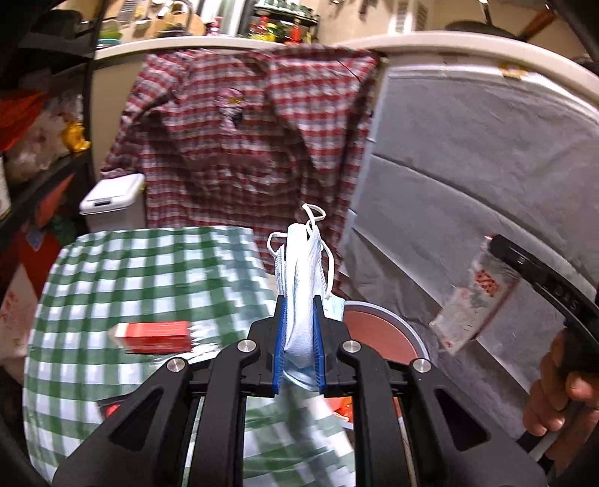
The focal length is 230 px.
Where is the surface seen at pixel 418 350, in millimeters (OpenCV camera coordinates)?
(220, 199, 354)

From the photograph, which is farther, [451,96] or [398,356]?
[398,356]

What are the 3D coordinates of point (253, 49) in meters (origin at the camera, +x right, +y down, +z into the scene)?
(-0.154, -0.641, 0.545)

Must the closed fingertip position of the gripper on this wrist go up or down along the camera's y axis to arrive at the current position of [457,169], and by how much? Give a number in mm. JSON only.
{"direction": "up", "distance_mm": 159}

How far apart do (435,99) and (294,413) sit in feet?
1.761

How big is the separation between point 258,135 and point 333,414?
2.229ft

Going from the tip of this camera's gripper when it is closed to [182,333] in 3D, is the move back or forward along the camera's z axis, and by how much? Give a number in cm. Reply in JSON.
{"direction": "forward", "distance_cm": 10.7}

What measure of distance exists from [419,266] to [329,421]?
0.313 m

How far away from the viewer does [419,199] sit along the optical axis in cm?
38.7

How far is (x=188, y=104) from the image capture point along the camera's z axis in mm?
564

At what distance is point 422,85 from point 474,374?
543 millimetres

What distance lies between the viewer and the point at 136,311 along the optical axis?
280 mm

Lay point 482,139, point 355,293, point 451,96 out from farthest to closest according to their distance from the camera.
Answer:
point 355,293
point 451,96
point 482,139

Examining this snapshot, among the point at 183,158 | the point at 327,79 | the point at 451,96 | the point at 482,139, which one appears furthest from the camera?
the point at 183,158

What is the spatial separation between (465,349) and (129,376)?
51.5 centimetres

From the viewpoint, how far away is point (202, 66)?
1.676 feet

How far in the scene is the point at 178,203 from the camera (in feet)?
2.512

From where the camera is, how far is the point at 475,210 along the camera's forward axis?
0.925 ft

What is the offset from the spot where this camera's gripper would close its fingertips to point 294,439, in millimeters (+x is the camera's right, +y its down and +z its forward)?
(-6, 183, 57)

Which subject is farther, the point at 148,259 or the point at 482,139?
the point at 148,259

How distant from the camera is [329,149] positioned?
0.514 metres

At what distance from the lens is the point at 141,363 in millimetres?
218

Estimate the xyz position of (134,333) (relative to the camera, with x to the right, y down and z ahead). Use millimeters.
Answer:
(-209, 113, 218)

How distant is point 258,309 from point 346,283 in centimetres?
35.0

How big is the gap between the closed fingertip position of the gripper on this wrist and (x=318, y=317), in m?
0.036

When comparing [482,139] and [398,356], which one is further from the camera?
[398,356]

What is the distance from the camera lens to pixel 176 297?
1.064 feet
